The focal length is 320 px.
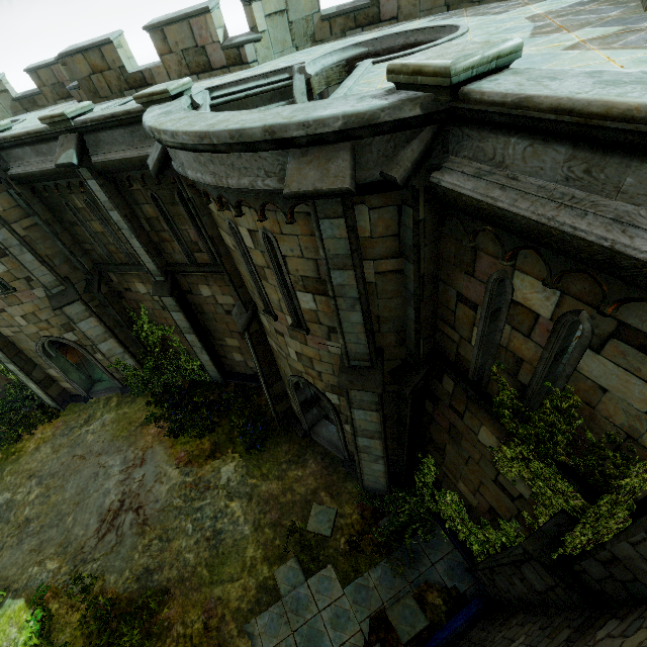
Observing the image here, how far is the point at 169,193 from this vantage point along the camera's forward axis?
9.10 meters

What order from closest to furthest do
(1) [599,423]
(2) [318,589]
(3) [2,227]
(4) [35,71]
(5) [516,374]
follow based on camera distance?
(1) [599,423], (5) [516,374], (2) [318,589], (3) [2,227], (4) [35,71]

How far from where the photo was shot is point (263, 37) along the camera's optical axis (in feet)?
30.6

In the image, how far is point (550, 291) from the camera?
143 inches

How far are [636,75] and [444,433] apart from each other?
22.6 feet

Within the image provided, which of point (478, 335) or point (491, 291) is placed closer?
point (491, 291)

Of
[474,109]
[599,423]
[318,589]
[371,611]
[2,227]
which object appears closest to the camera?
[474,109]

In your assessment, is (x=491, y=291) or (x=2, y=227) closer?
(x=491, y=291)

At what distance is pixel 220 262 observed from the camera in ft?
25.5

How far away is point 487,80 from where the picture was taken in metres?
3.14

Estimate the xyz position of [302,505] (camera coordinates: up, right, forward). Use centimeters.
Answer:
(-604, -69, 1071)

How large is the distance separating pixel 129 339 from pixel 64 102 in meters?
11.7

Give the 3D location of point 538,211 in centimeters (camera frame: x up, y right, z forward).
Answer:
(104, 201, 302)

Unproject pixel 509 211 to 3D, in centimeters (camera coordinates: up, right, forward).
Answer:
(112, 185, 323)

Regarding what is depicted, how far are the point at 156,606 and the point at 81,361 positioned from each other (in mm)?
13789

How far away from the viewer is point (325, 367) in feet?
26.5

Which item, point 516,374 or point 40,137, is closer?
point 516,374

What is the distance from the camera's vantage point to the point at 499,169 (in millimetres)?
3346

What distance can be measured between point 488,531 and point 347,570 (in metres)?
4.22

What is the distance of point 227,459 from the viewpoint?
39.8 feet

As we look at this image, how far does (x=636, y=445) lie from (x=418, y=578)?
748cm

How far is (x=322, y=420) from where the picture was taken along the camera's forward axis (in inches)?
484

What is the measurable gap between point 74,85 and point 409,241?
45.2 feet
